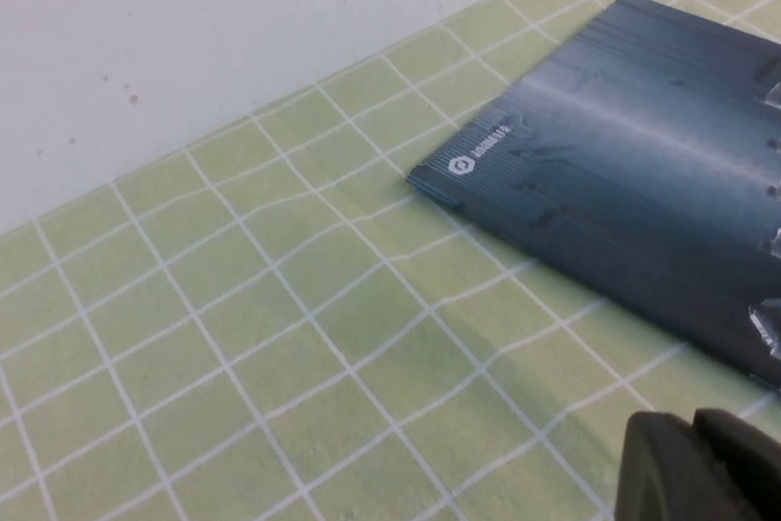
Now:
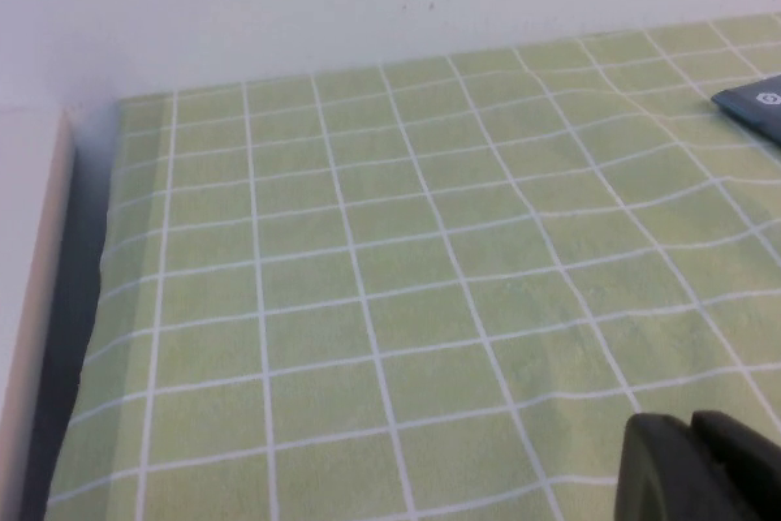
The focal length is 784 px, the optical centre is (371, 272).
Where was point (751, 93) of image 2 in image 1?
[442, 161]
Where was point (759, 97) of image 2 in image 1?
[451, 165]
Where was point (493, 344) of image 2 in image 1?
out of view
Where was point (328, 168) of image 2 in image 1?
[11, 416]
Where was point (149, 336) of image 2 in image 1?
out of view
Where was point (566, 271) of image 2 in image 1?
[310, 494]
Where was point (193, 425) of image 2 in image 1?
out of view
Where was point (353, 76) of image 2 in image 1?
[11, 247]
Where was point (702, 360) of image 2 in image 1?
out of view
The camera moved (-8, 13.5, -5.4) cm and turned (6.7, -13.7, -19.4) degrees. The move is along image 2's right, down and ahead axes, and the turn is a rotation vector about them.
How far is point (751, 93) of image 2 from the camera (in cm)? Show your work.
Match in image 1: (442, 161)
Lens distortion: small
Without the rotation = (442, 161) rotated by (-6.7, 13.7, 19.4) degrees = (654, 312)
Disparity in y = 312 − 93 = 219 px
Pixels from centre = 312 − 272 = 40 px
Depth = (focal length × move down − pixels from centre × move ahead) / disparity = (784 × 13.5 − 40 × (-5.4)) / 219 = (10584 − (-216)) / 219 = 10800 / 219 = 49.3 cm
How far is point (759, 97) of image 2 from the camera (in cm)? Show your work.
Match in image 1: (451, 165)
Lens distortion: small
Without the rotation = (451, 165) rotated by (-6.7, 13.7, 19.4) degrees = (662, 319)
Disparity in y = 319 − 97 = 222 px
Pixels from centre = 319 − 272 = 47 px
Depth = (focal length × move down − pixels from centre × move ahead) / disparity = (784 × 13.5 − 47 × (-5.4)) / 222 = (10584 − (-253.8)) / 222 = 10837.8 / 222 = 48.8 cm
